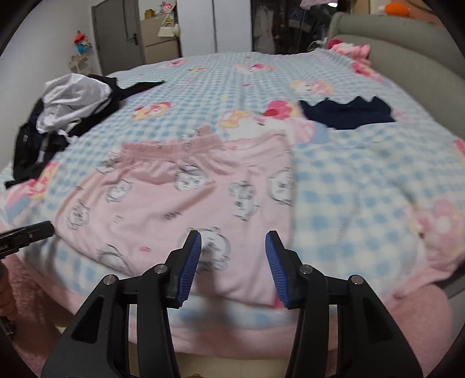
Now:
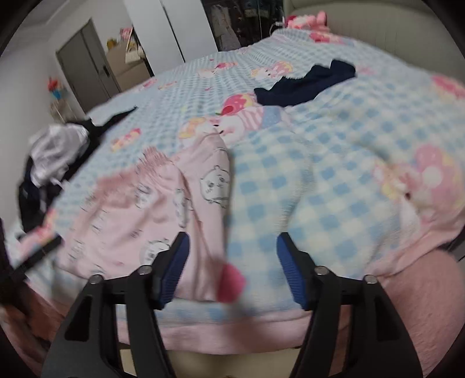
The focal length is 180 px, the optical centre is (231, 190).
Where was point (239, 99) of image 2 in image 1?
[283, 105]
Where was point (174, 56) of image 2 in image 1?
[208, 44]
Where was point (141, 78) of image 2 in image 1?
[169, 56]
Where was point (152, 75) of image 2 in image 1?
[180, 55]
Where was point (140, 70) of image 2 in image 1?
[170, 48]
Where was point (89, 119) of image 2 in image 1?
[114, 78]
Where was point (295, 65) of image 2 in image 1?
[335, 89]
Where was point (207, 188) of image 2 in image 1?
[277, 188]
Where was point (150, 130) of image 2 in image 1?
[183, 107]
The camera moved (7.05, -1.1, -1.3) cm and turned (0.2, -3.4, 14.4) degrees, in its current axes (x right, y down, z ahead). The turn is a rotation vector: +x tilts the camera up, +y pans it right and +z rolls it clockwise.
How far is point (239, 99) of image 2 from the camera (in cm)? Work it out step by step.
Match in image 1: (283, 105)
Lens distortion: too large to triangulate
Estimated depth ~ 35.9 cm
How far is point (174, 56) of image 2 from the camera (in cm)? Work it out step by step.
Match in image 1: (208, 44)
Lens distortion: too large to triangulate
Estimated depth ~ 150.5 cm
